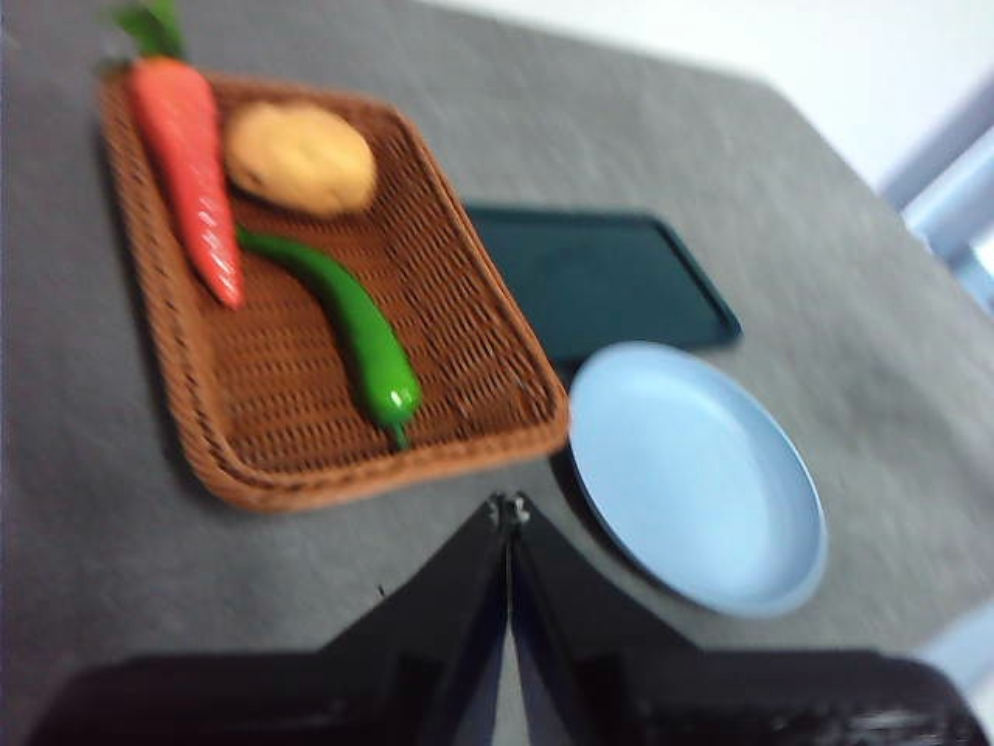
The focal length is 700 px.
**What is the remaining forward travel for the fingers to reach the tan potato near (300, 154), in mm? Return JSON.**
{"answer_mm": 327}

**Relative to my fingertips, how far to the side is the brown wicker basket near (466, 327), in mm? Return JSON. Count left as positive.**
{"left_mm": 27}

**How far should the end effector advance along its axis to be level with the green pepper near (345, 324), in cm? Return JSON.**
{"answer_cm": 27.1}

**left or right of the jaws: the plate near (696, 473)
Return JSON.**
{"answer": "right"}

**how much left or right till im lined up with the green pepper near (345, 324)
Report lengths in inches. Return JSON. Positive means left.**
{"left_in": 3.6}

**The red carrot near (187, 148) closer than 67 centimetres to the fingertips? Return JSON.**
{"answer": true}

